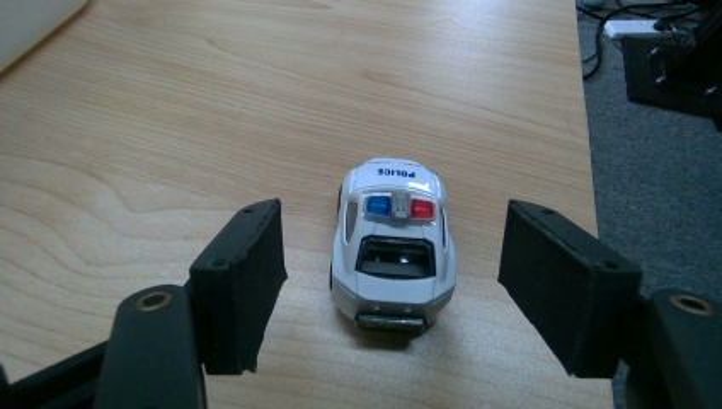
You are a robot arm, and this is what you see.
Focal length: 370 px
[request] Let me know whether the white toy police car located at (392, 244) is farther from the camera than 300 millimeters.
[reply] nope
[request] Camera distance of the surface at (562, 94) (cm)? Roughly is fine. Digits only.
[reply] 19
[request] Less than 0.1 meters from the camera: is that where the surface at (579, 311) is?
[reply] yep
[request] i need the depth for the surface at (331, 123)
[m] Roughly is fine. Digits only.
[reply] 0.18
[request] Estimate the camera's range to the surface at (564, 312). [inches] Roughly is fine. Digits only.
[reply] 3
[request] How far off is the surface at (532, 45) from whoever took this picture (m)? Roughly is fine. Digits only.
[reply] 0.22
